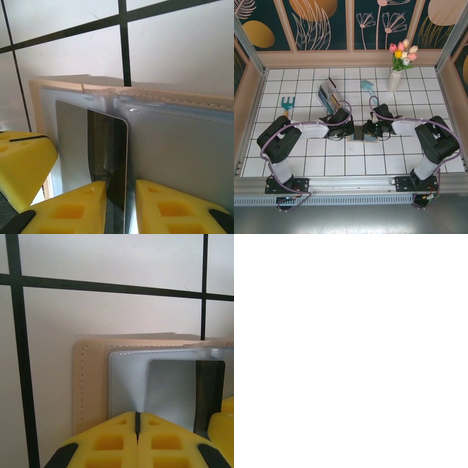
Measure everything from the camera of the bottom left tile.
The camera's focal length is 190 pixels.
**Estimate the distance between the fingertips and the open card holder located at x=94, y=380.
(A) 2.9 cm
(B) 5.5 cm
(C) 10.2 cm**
A

